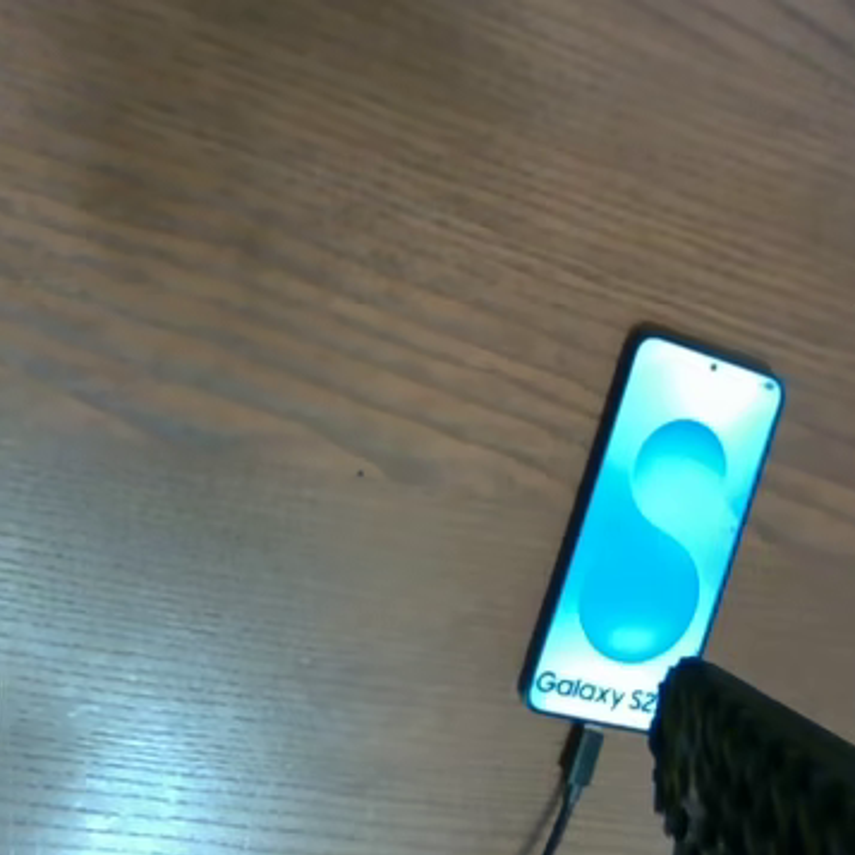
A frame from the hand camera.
the phone size along longest axis (cm): 15.9
the phone camera depth (cm): 31.0
